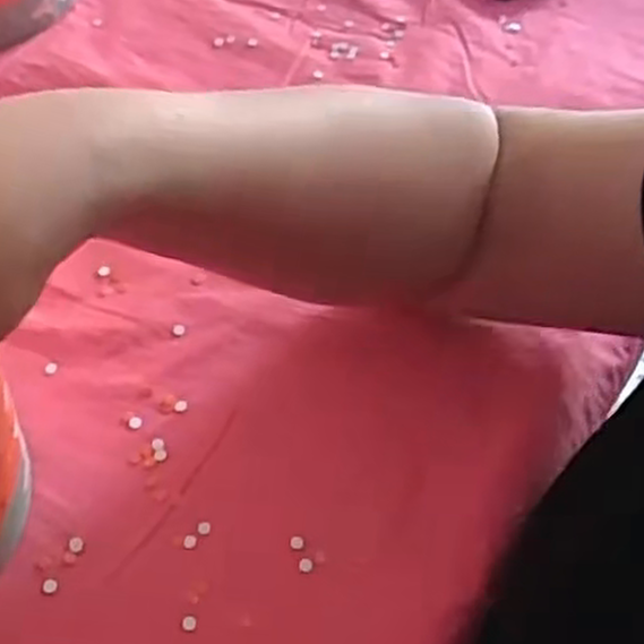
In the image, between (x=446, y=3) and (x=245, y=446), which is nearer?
(x=245, y=446)

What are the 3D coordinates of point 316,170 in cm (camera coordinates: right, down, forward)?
(-0.2, -5.0, 29.9)

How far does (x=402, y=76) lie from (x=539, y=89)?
75 millimetres

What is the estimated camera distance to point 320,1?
0.54 meters

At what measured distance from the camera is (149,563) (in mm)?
344

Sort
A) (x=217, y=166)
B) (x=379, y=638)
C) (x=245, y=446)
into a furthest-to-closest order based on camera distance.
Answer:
(x=245, y=446), (x=379, y=638), (x=217, y=166)

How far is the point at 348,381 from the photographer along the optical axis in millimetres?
387

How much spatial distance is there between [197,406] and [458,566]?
5.00 inches

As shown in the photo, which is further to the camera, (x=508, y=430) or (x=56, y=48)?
(x=56, y=48)

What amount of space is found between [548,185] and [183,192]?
0.15 meters

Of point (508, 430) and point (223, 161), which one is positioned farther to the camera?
point (508, 430)

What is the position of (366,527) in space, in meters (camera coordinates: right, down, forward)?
(0.017, 0.082, 0.354)

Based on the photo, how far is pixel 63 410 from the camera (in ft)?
1.25

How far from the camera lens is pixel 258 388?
1.280 feet

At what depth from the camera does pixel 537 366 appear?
1.304 ft

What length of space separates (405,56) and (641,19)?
14.9cm

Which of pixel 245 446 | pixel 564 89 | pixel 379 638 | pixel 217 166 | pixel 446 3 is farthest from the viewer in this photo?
pixel 446 3

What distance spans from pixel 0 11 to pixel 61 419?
25.8 cm

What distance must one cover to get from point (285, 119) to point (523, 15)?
306 mm

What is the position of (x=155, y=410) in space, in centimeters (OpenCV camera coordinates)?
(-7.2, 3.8, 38.2)

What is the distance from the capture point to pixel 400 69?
50.6 centimetres

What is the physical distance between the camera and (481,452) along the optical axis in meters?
0.37

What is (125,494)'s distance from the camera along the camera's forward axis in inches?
14.21
